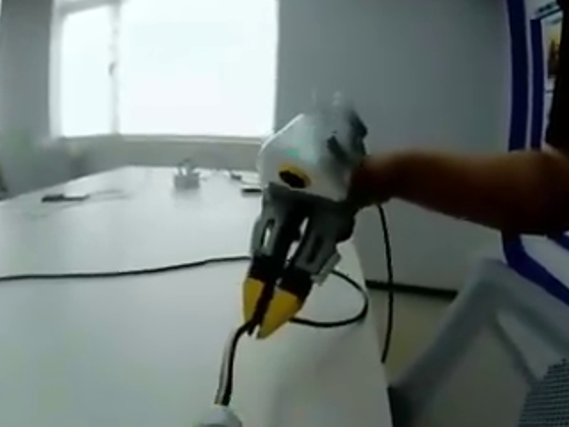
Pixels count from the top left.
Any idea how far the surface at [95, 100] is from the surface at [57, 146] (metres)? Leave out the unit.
0.47
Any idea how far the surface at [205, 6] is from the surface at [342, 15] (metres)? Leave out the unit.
0.90
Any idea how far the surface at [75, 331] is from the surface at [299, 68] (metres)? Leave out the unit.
2.24
